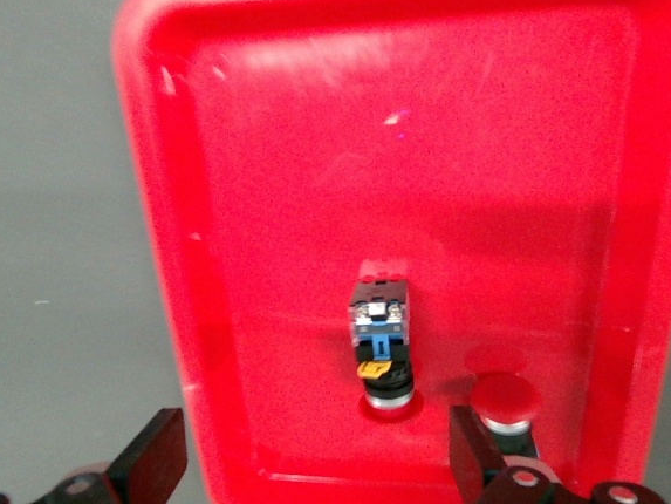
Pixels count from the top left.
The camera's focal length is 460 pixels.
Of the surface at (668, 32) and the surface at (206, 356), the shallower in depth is the surface at (668, 32).
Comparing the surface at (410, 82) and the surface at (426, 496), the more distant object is the surface at (426, 496).
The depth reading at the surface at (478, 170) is 23.6 cm.
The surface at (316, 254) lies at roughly 26.5 cm from the camera.
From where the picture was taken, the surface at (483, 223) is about 24.4 cm away.
